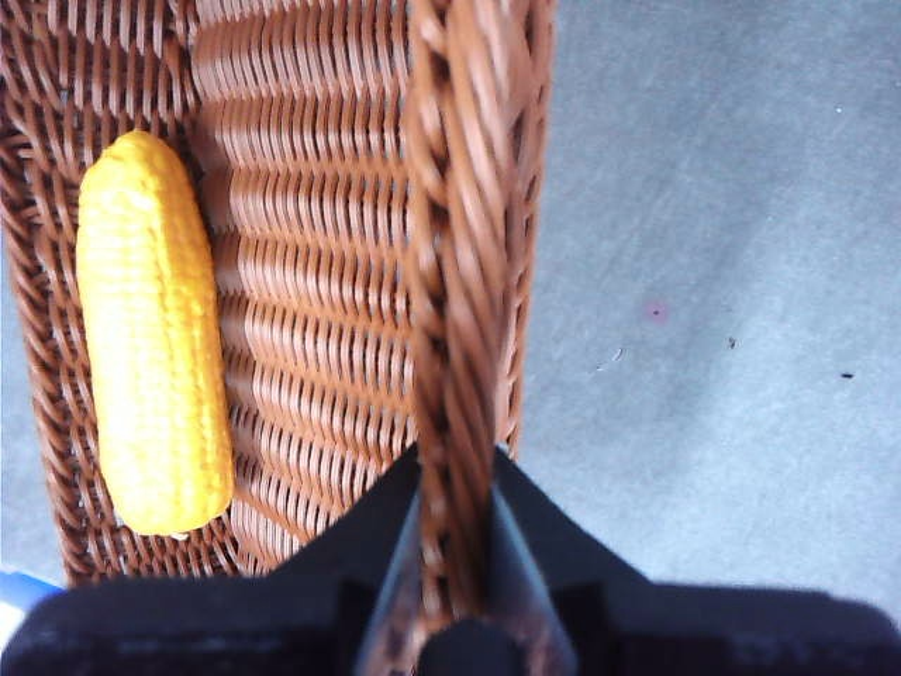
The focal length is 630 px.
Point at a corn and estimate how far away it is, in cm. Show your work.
Location: (154, 330)
Opposite edges: (129, 133), (174, 537)
Span in the image = sqrt((174 - 129)**2 + (537 - 133)**2) = 406 px
Physical span ~ 14.0 cm
Depth = focal length * physical span / span in the image = 630 * 14.0 / 406 = 21.7 cm
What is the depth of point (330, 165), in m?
0.188
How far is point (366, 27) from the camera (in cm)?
17.3
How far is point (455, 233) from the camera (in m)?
0.102
